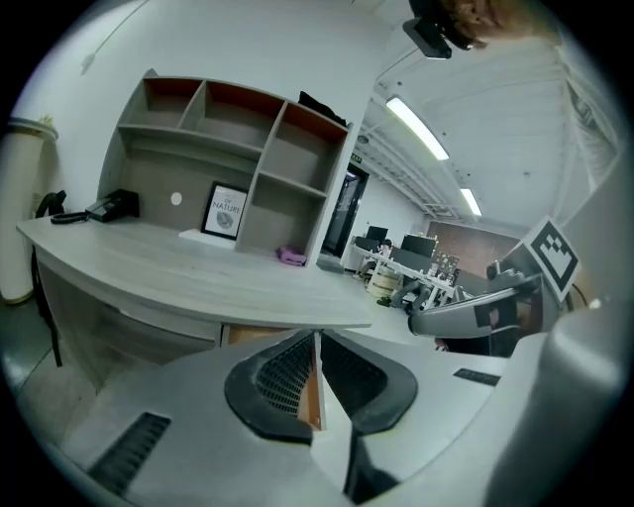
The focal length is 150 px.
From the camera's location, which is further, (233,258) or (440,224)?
(440,224)

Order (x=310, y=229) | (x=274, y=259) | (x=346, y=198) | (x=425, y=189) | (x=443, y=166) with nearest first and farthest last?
(x=274, y=259), (x=310, y=229), (x=443, y=166), (x=425, y=189), (x=346, y=198)

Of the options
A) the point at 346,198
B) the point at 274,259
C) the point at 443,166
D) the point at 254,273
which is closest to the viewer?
the point at 254,273

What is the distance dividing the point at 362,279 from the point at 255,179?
138.13 inches

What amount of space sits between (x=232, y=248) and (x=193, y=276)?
248 mm

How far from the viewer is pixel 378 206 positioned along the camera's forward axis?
3.66 metres

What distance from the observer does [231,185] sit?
19.30 inches

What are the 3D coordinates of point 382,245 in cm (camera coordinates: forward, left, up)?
(287.4, -137.9, 15.2)

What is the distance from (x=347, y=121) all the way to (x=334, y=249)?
335.2 centimetres

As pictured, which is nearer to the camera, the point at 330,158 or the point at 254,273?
the point at 254,273

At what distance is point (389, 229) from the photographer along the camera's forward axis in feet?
12.99

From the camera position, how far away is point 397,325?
1.77 m

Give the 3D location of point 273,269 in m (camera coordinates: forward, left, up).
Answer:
(0.405, 0.116, -0.049)

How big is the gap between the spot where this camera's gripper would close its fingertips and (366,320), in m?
0.22

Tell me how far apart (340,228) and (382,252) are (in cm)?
141.0

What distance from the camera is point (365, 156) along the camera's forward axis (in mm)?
2923

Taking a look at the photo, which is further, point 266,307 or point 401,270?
point 401,270

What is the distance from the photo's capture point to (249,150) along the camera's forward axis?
0.40 metres

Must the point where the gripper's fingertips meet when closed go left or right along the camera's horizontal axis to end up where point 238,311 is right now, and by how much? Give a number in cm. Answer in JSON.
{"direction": "left", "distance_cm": 12.0}

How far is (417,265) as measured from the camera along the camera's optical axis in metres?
1.92

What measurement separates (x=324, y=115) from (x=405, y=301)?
10.322 feet

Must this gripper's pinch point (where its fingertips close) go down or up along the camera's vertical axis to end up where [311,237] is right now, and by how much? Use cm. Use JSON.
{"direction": "up", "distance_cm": 11.2}

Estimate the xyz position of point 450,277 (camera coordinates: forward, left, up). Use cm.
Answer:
(165.6, -190.3, -35.7)

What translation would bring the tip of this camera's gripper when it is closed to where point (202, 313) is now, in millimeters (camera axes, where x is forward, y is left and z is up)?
(52, 158, -28)

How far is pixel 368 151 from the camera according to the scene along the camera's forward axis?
8.960 ft

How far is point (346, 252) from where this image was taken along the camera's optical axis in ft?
12.11

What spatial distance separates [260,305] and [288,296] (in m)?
0.07
